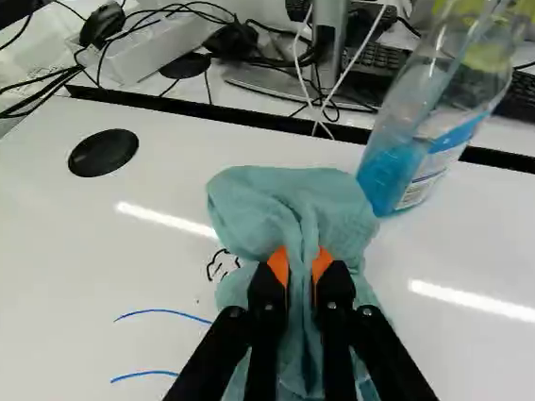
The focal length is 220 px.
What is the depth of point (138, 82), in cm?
37.6
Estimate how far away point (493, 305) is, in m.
0.20
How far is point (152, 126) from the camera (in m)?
0.33
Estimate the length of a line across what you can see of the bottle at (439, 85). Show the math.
Physical span ≈ 6.8 cm
Edges: (405, 65), (488, 115)
Span in pixels = √((488 - 405)² + (115 - 65)²) = 97 px
